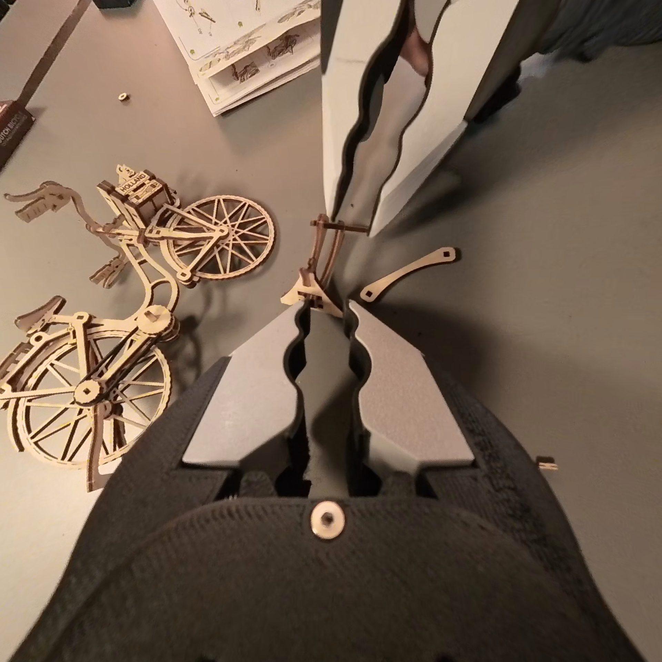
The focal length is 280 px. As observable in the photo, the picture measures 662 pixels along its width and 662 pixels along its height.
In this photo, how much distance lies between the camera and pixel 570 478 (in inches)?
4.47

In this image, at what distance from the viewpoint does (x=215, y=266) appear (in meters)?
0.18

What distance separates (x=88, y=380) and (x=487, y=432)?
166 mm

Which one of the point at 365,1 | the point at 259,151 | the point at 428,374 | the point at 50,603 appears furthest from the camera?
the point at 259,151

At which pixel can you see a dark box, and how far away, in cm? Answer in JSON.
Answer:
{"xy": [14, 132], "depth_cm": 28.1}

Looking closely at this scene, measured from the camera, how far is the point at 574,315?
132 mm

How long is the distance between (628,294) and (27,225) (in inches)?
16.66

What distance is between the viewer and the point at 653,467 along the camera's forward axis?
10.9cm

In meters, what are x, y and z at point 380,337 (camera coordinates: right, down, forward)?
(0.019, 0.002, 0.105)

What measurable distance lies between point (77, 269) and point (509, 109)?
322mm

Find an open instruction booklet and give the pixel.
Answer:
(250,53)

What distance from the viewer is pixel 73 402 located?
0.440ft

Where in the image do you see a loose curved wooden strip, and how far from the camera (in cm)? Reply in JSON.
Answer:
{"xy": [408, 272], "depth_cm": 15.4}

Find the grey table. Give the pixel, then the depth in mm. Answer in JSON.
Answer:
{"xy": [537, 340], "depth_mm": 132}

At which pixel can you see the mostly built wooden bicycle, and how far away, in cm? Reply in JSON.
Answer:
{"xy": [157, 322], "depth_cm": 14.4}

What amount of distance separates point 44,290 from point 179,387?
0.15 m

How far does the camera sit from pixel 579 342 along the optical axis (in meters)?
0.13

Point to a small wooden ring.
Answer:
(123,97)

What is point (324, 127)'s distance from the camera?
0.14 metres

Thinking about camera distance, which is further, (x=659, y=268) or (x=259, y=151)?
(x=259, y=151)

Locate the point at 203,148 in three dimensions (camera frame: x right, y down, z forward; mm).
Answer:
(-104, -149, 226)

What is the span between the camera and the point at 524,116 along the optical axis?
0.569 ft

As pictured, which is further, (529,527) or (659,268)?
(659,268)
